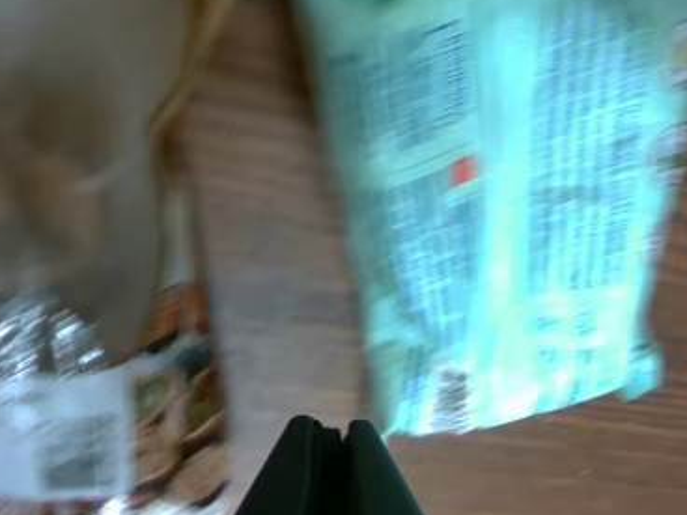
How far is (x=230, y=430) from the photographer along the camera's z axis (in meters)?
0.166

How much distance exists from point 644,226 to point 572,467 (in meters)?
0.098

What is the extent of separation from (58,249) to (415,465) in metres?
0.121

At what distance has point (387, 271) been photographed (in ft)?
0.403

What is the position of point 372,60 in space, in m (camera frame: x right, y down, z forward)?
(0.005, -0.033, 0.101)

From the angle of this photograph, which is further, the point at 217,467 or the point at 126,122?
the point at 217,467

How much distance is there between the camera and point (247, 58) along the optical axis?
0.126m

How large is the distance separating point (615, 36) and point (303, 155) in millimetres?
67

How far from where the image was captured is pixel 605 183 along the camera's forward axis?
11.8 cm

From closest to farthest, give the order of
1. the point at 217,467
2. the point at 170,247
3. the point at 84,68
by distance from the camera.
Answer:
the point at 84,68 < the point at 170,247 < the point at 217,467

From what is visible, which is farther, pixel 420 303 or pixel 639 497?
pixel 639 497

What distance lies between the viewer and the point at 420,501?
0.615ft

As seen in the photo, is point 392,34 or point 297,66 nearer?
point 392,34

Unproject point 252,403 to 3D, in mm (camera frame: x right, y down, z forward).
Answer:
(-24, 39, 164)

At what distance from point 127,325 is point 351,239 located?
0.056 meters

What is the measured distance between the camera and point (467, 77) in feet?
0.342

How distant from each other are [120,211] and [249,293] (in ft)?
0.157

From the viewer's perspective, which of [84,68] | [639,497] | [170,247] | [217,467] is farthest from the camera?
[639,497]

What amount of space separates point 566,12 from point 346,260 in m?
0.074

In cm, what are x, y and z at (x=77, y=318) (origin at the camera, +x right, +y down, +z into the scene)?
(-4.9, 1.1, 11.1)

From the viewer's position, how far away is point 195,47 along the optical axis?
0.353 ft

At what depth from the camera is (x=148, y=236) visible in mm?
113

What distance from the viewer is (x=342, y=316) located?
156 millimetres
